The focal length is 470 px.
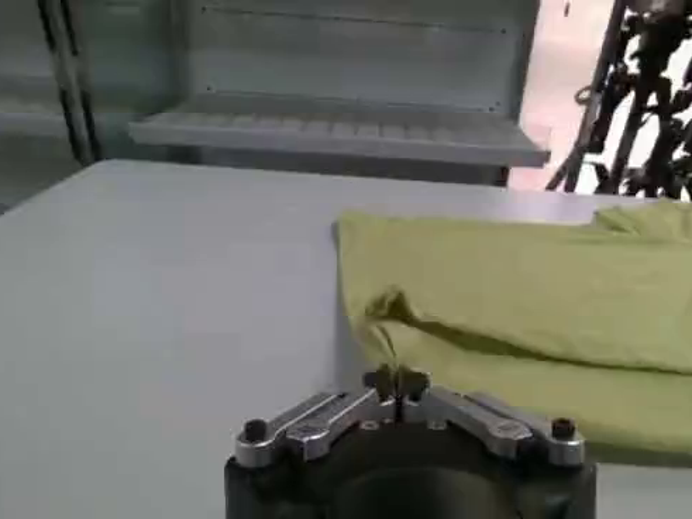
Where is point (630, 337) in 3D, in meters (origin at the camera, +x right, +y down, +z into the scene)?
(0.193, 0.053, 0.304)

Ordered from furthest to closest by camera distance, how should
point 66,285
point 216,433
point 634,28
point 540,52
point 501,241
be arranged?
point 540,52
point 634,28
point 501,241
point 66,285
point 216,433

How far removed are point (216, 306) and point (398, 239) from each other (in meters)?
0.172

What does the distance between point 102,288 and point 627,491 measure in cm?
34.5

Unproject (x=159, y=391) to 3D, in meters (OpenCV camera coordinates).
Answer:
(-0.101, 0.072, 0.255)

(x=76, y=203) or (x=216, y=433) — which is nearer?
(x=216, y=433)

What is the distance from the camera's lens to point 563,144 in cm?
133.9

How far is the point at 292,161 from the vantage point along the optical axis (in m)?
1.321

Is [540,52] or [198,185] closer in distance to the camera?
[198,185]

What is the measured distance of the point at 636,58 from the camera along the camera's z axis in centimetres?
104.9

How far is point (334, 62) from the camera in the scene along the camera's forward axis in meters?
1.247

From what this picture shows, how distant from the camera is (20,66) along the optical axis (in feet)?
4.268

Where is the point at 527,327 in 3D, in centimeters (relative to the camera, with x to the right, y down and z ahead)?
(12.3, 4.6, 30.8)

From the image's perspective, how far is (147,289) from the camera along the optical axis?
1.118 feet

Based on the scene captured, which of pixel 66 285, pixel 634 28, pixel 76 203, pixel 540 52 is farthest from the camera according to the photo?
pixel 540 52

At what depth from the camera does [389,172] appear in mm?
1327

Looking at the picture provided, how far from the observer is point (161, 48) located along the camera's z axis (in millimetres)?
1158

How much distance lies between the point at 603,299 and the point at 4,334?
0.410m

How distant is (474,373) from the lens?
0.264 m

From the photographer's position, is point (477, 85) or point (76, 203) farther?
point (477, 85)

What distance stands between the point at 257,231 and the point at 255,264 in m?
0.061

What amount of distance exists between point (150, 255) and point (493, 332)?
0.900 feet

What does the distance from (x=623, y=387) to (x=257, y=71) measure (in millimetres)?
1226
